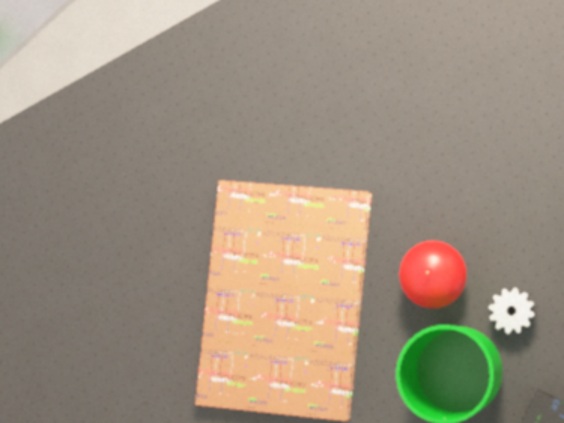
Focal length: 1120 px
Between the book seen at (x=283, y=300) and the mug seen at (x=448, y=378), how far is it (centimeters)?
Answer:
approx. 18.2 cm
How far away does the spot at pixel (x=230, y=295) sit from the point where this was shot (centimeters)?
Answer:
approx. 113.1 cm
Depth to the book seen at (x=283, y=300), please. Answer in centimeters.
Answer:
approx. 111.6 cm
